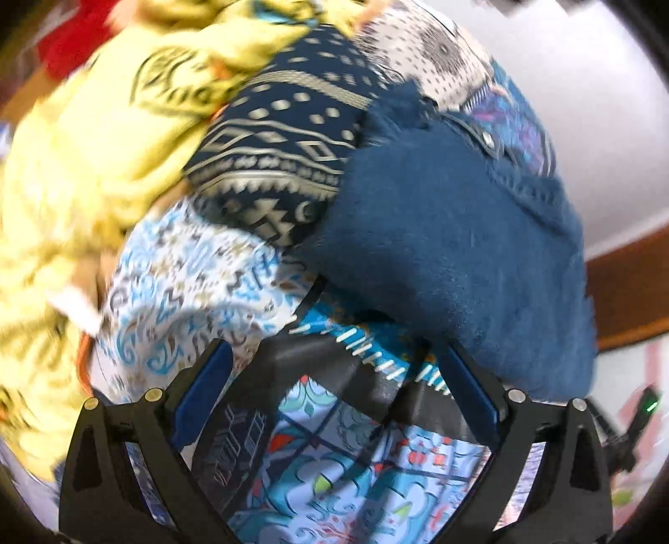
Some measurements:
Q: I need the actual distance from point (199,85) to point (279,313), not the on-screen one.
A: 156 millimetres
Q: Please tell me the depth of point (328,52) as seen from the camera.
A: 153 millimetres
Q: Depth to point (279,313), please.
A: 136 millimetres
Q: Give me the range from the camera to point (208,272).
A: 123 millimetres
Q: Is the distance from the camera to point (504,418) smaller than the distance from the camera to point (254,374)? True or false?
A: true
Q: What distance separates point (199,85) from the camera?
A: 118 millimetres
